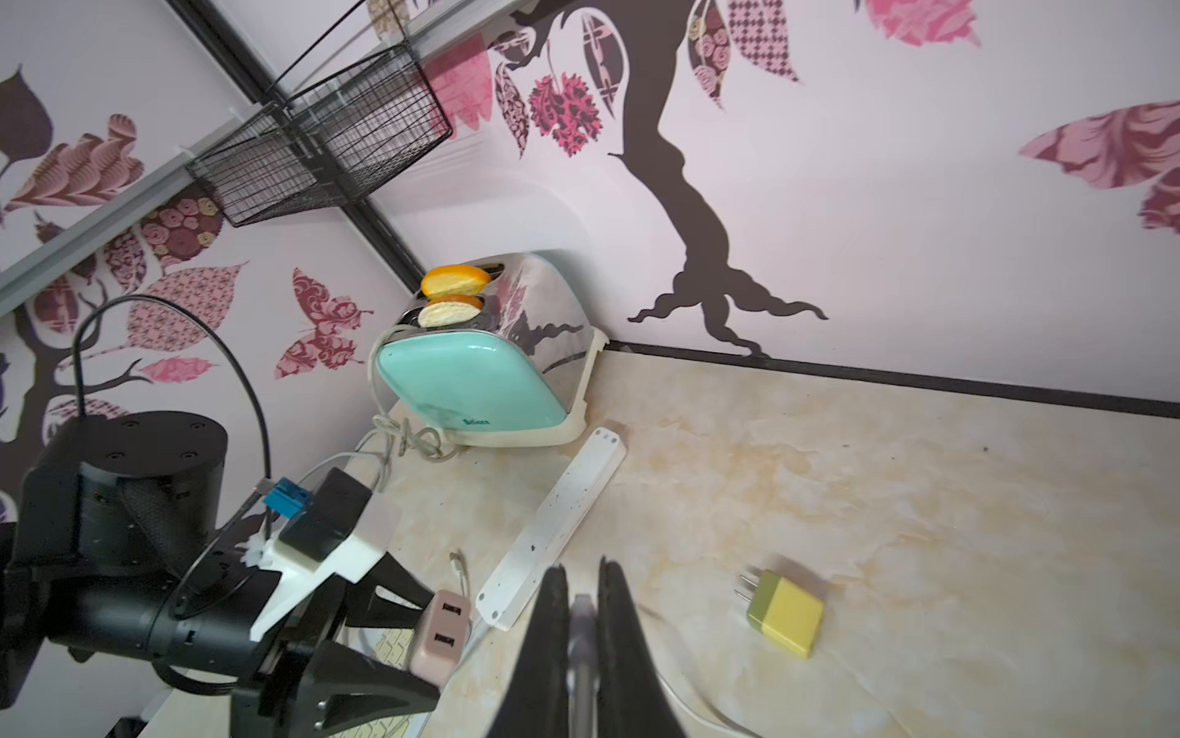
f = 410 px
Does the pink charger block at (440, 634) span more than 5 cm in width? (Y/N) N
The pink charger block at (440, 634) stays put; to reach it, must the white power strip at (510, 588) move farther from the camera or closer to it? closer
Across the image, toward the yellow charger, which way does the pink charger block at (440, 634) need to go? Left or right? right
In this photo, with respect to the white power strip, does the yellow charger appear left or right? right
